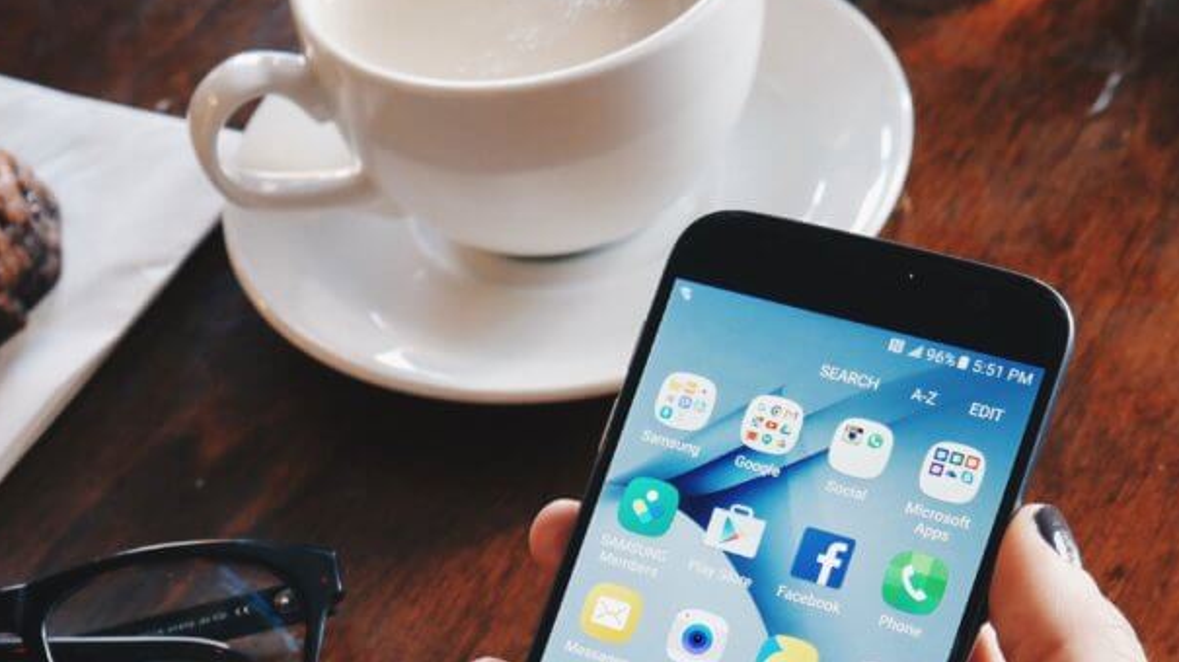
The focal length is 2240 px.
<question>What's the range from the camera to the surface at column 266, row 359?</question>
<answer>48.4 centimeters from the camera.</answer>
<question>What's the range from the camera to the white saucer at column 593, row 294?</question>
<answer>46.9 centimeters from the camera.</answer>
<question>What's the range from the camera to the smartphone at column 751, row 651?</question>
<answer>38.8 centimeters from the camera.</answer>
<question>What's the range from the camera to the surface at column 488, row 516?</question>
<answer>45.1 centimeters from the camera.</answer>
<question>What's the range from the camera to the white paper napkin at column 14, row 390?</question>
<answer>47.9 centimeters from the camera.</answer>
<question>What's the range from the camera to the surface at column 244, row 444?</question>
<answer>47.1 centimeters from the camera.</answer>
